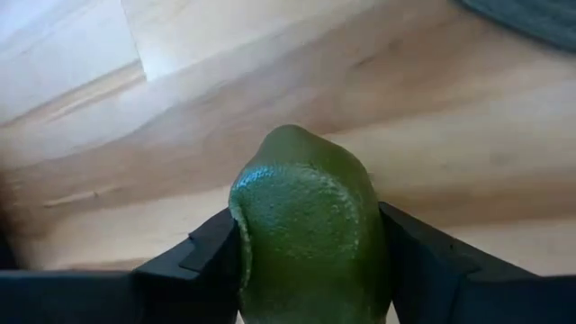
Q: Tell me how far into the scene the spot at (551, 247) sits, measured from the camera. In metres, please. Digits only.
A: 0.100
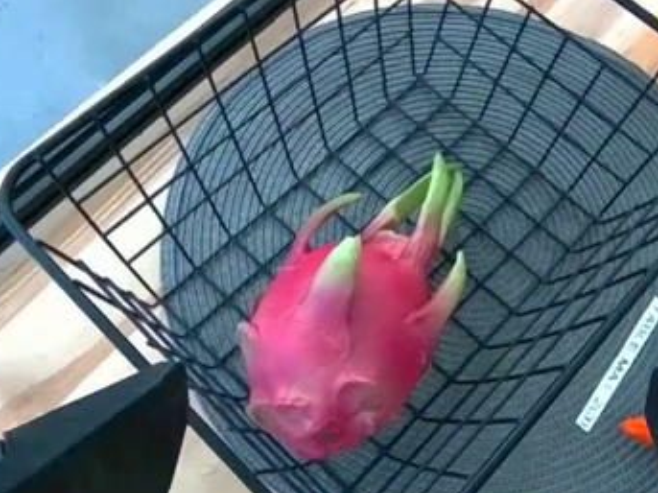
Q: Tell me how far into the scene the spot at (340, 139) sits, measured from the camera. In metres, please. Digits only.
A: 0.418
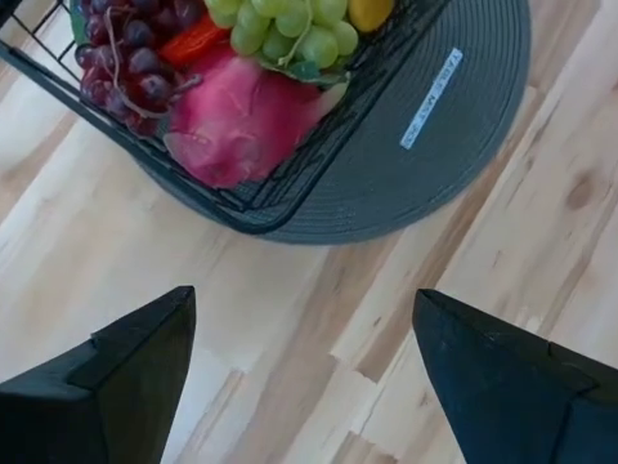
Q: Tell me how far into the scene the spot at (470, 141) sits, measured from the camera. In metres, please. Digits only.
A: 0.358
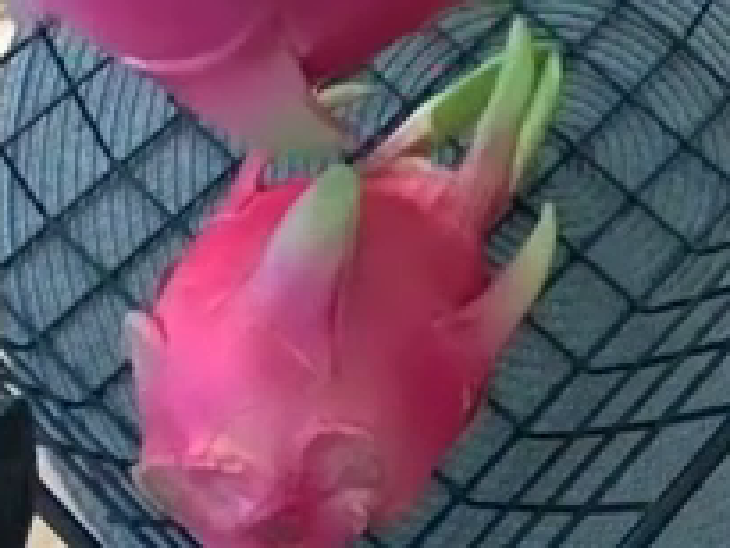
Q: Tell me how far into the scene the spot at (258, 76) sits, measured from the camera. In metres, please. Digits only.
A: 0.216
